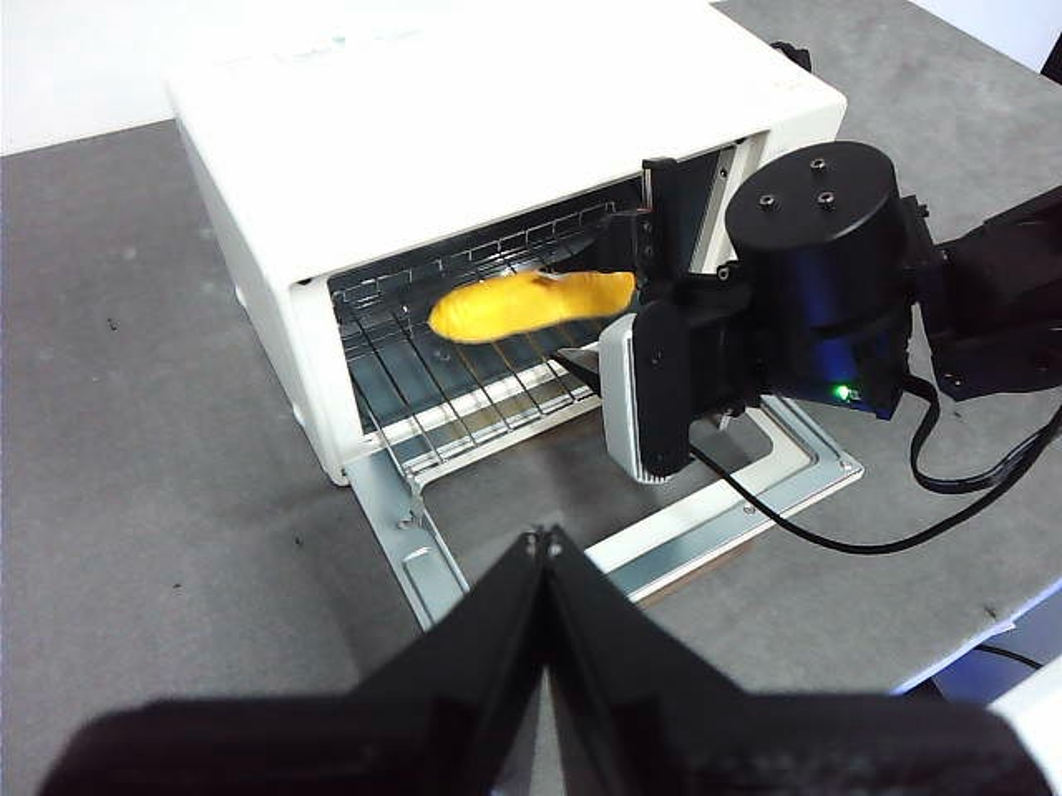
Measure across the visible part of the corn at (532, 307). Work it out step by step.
True span ≈ 3.7 cm
Opposite edges: (525, 271), (538, 331)
Span in pixels = √((538 − 525)² + (331 − 271)²) = 61 px
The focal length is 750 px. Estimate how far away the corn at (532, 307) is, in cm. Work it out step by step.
Depth = focal length × true span ÷ span in pixels = 750 × 3.7 ÷ 61 = 45.5 cm
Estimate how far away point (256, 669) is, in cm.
42.7
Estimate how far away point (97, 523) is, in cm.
47.9
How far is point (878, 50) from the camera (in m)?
0.90
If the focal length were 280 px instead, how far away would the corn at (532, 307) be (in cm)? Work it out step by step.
Depth = focal length × true span ÷ span in pixels = 280 × 3.7 ÷ 61 = 17.0 cm
